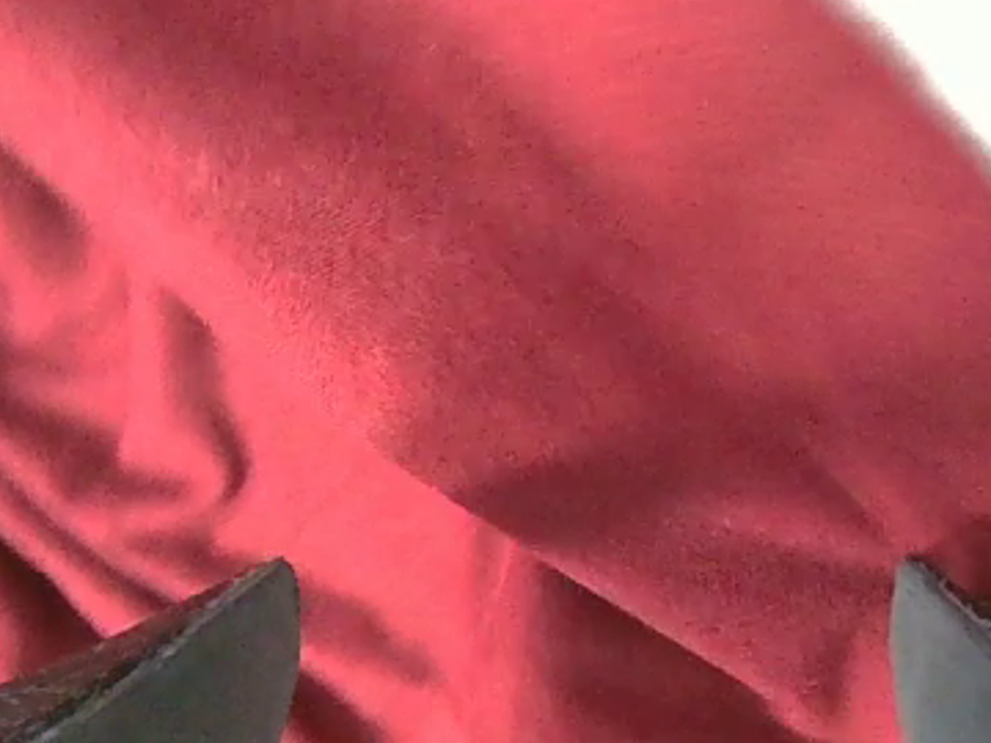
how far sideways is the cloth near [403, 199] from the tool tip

left 2.5 cm

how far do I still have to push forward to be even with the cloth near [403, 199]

3.8 cm

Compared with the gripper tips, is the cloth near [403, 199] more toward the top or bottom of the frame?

top

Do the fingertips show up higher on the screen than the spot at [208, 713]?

yes

